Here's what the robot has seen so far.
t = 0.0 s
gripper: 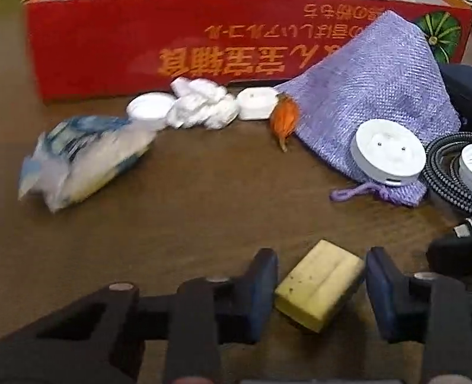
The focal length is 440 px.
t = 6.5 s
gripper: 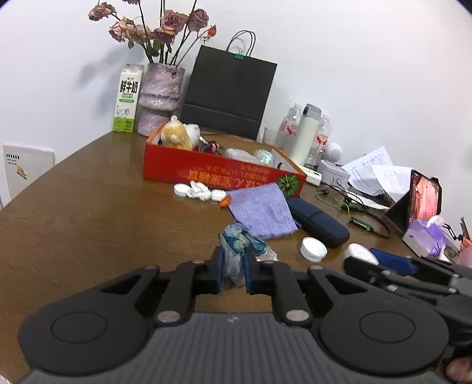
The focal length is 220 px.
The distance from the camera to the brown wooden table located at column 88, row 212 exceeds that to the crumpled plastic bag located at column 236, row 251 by 12.3 cm.
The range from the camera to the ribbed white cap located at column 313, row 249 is 30.2 cm.
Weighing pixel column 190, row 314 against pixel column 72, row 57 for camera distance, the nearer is pixel column 190, row 314.
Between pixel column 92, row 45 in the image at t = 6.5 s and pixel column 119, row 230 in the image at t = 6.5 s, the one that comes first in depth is pixel column 119, row 230 in the image at t = 6.5 s.
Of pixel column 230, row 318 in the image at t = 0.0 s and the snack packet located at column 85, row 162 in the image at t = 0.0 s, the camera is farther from the snack packet located at column 85, row 162 in the image at t = 0.0 s.
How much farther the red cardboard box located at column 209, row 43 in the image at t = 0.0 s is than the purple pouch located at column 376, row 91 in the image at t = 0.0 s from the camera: 3.7 cm.
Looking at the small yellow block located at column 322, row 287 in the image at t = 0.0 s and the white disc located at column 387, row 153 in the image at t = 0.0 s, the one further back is the white disc.
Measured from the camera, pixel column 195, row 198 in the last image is 37.6 cm away.
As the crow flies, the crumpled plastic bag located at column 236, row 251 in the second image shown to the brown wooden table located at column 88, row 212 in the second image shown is 24.1 cm.
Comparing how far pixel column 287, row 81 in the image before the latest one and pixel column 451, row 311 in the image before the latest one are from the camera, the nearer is pixel column 451, row 311 in the image before the latest one.
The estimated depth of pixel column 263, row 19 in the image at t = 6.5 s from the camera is 58.7 cm.
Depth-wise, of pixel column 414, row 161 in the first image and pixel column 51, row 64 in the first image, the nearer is pixel column 414, row 161 in the first image.
